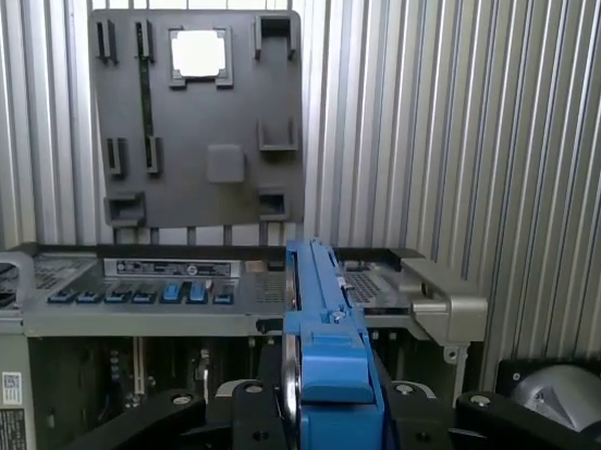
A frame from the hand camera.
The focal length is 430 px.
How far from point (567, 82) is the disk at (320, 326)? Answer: 51.2 cm
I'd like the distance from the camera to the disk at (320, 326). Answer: 12.9 cm
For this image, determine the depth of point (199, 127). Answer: 44.0 cm
